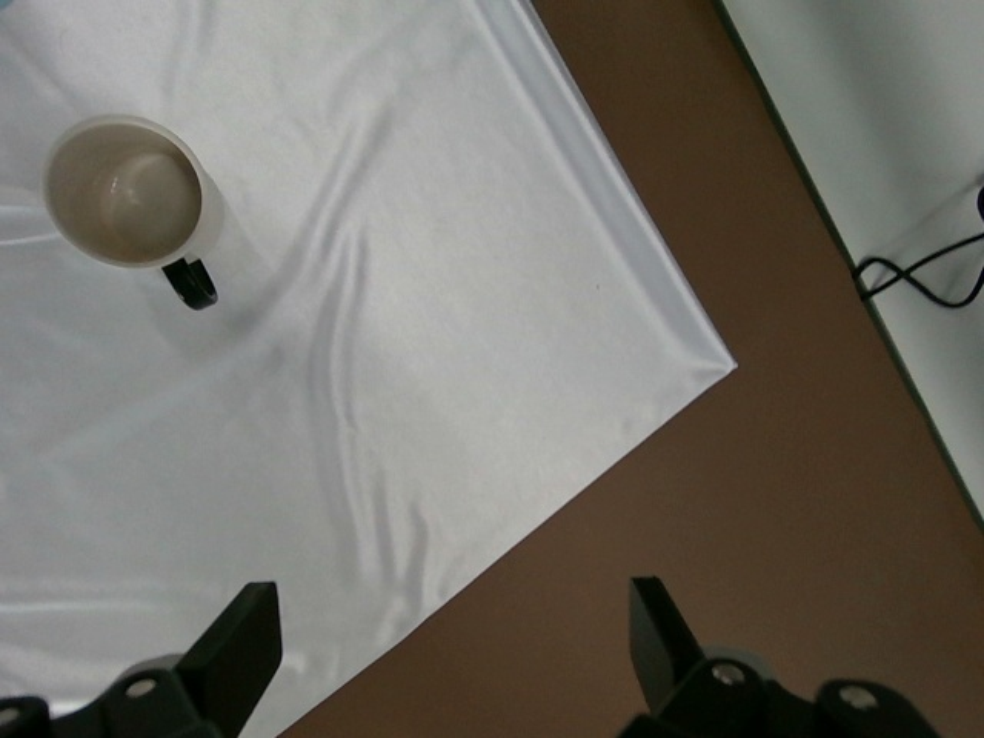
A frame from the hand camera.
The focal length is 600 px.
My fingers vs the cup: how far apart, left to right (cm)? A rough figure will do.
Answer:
left by 26 centimeters
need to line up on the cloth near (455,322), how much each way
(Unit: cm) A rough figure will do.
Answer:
left by 2 centimeters and up by 6 centimeters
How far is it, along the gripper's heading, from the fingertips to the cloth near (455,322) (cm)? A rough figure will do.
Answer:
37 centimeters
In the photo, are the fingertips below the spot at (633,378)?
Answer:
yes
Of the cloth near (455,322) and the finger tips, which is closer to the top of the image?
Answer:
the cloth near (455,322)
